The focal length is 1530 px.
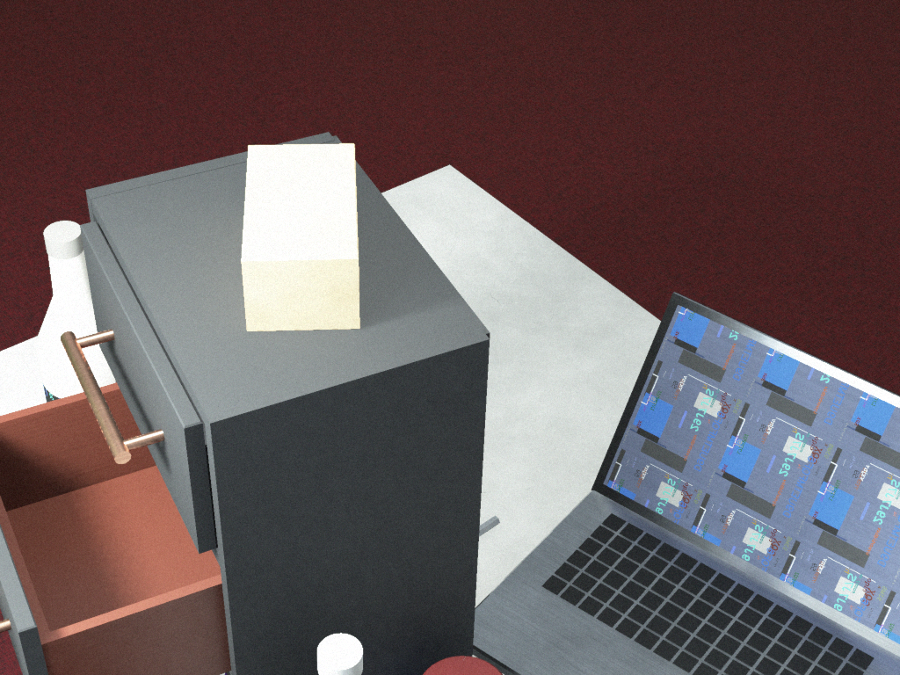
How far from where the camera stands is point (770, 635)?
1302 millimetres

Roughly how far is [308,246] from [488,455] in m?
0.56

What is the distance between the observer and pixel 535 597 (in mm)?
1329

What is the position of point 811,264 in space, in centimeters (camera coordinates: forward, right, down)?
(286.6, 67.7, -13.6)

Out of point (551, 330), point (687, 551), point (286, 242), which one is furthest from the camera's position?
point (551, 330)

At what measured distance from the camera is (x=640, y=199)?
9.887ft

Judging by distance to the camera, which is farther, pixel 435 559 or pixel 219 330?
pixel 435 559

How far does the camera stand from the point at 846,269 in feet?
9.38

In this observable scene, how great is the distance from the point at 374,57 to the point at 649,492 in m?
2.18

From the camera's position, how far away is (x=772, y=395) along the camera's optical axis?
1342mm

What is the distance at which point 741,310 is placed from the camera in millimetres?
2756

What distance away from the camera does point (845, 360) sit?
265.8cm

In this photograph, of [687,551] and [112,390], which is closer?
[112,390]

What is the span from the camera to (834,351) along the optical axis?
267.7cm

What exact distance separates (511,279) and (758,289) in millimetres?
1222

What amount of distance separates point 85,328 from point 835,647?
2.243ft

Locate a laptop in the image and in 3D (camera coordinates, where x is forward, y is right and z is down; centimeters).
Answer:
(721, 524), at (136.6, 24.2, 16.7)

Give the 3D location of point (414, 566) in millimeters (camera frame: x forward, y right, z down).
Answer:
(1089, -25, 163)
